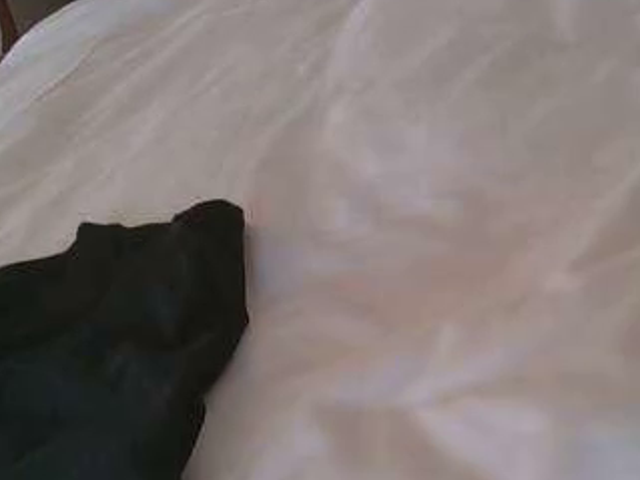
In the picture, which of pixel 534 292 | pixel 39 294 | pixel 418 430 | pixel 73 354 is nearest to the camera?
pixel 418 430

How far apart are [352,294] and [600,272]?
0.451ft

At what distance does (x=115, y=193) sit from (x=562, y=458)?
0.465 m

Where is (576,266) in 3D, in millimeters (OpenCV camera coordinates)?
(113, 11, 337)

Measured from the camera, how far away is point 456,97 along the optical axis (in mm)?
560

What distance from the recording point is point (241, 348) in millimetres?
414

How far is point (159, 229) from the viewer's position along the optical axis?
0.533 meters

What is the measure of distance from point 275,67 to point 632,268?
505 millimetres

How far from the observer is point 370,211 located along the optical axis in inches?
18.95

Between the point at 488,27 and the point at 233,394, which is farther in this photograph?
the point at 488,27

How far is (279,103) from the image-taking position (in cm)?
67.4

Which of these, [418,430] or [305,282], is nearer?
[418,430]

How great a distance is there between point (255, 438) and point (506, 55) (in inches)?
14.71

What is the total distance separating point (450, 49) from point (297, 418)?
0.386 meters

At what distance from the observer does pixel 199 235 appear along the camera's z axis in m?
0.455

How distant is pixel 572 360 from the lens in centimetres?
28.6

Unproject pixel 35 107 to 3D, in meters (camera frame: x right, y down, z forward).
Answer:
(-0.316, -0.145, 0.929)

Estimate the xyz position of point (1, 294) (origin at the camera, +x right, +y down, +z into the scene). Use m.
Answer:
(-0.205, 0.036, 0.526)

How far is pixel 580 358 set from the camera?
0.284m

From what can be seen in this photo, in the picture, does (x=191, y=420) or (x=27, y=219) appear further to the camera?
(x=27, y=219)

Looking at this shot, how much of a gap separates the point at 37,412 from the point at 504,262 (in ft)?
0.803

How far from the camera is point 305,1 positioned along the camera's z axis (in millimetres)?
950

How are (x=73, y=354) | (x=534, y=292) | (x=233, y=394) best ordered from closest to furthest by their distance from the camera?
(x=534, y=292)
(x=233, y=394)
(x=73, y=354)
